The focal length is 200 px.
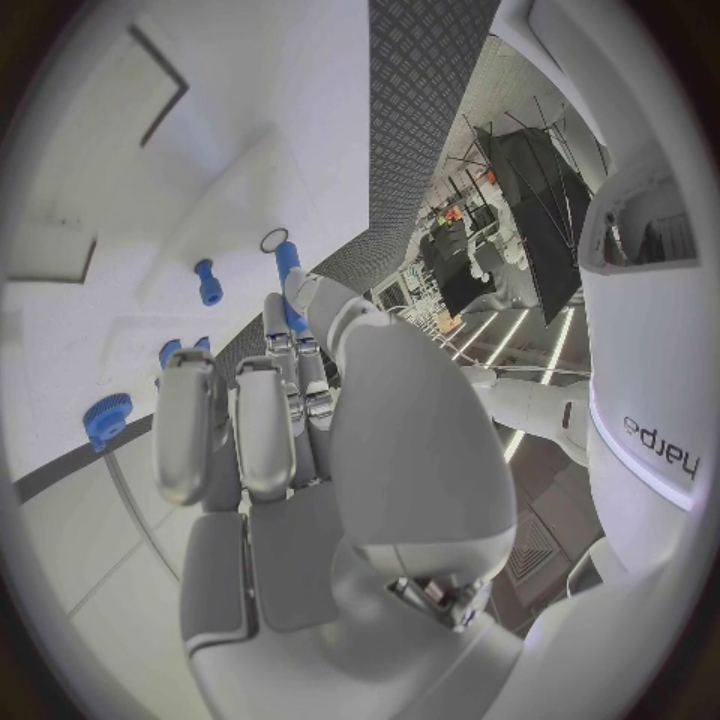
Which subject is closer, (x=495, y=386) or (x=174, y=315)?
(x=174, y=315)

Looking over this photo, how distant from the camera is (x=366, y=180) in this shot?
0.453 ft

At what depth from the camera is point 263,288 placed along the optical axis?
0.180 metres

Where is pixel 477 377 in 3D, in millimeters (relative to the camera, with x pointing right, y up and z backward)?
(279, -33, -404)

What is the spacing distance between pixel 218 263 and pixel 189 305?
0.128 feet

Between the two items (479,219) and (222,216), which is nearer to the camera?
(222,216)

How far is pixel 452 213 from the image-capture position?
1354 mm

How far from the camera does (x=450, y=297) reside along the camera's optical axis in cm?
265.2

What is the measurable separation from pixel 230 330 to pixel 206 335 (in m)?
0.036

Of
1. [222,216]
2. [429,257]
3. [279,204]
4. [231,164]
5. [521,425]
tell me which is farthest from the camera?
[429,257]

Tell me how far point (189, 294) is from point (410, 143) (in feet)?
0.615

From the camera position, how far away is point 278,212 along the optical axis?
0.108 m

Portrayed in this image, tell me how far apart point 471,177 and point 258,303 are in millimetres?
2431

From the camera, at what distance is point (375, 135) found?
0.335 feet

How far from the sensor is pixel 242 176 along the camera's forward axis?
0.070 m

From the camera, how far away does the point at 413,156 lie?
0.138 meters

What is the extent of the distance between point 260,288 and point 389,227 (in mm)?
185

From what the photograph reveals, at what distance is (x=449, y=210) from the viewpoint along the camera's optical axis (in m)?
1.333

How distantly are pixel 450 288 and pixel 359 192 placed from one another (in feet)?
9.500

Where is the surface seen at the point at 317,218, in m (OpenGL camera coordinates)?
(-0.028, 0.087, -0.141)

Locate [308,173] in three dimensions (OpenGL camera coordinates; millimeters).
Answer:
(-26, 85, -95)

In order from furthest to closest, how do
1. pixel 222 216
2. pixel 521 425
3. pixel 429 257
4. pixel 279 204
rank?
1. pixel 429 257
2. pixel 521 425
3. pixel 279 204
4. pixel 222 216

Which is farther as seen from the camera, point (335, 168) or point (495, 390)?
point (495, 390)
